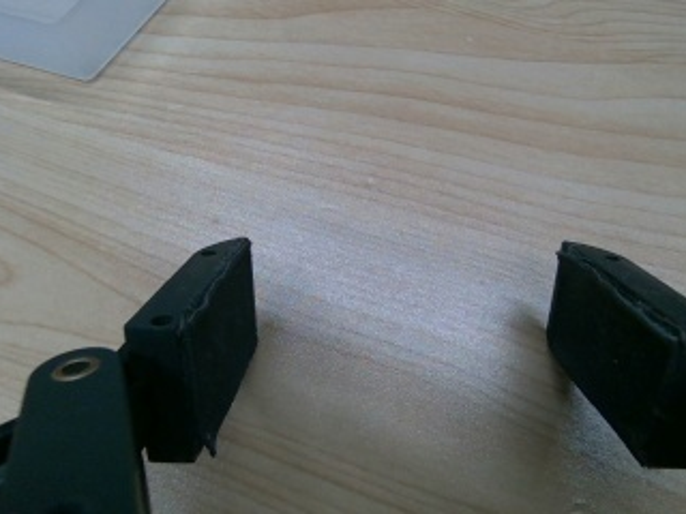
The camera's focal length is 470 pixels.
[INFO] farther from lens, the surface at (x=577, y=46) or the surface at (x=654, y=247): surface at (x=577, y=46)
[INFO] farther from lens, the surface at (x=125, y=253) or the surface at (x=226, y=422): surface at (x=125, y=253)
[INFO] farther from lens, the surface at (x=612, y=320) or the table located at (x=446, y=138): table located at (x=446, y=138)
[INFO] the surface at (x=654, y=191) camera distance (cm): 12.2
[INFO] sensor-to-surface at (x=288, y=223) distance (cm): 12.1
